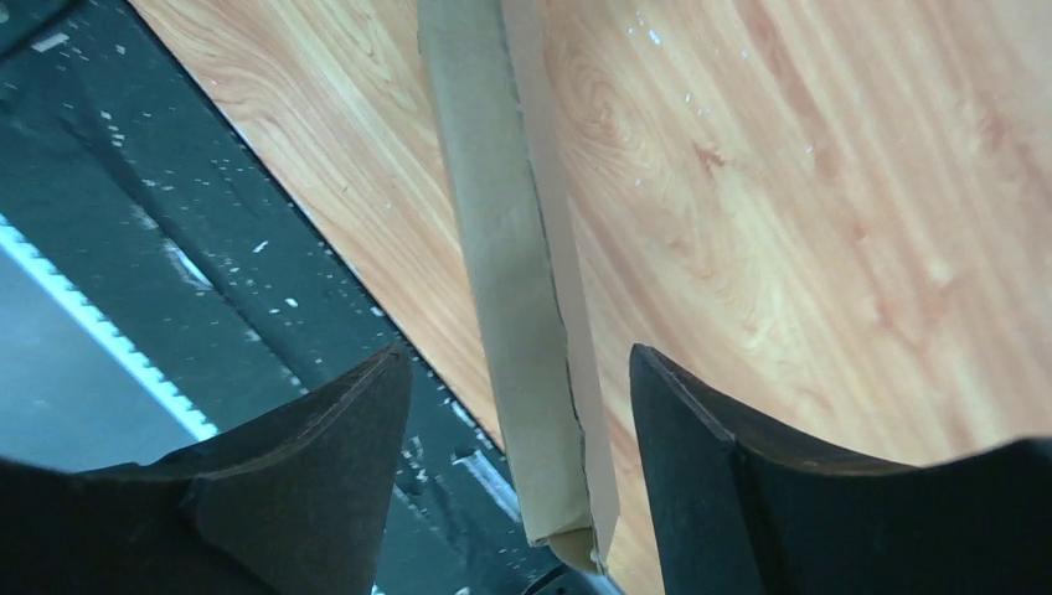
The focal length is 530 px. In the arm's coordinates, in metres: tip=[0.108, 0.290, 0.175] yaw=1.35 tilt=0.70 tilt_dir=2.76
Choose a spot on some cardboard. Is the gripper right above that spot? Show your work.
Cardboard: pixel (480, 34)
Spot straight below the gripper: (493, 336)
Gap right in the image: about -0.002 m
Gap up in the image: about 0.091 m
Image right, in the arm's axes = (cos(yaw), sin(yaw)) = (cos(1.35), sin(1.35)) = (0.219, 0.976)
Image up, in the arm's axes = (-sin(yaw), cos(yaw)) = (-0.976, 0.219)
Move = gap right * image right + gap up * image up = -0.002 * (0.219, 0.976) + 0.091 * (-0.976, 0.219) = (-0.089, 0.018) m
New position = tip + move = (0.108, 0.290) + (-0.089, 0.018) = (0.019, 0.308) m
Distance to move = sqrt((-0.089)^2 + 0.018^2) = 0.091 m
Lined up (within 0.02 m)? 0.091 >= 0.02, so no
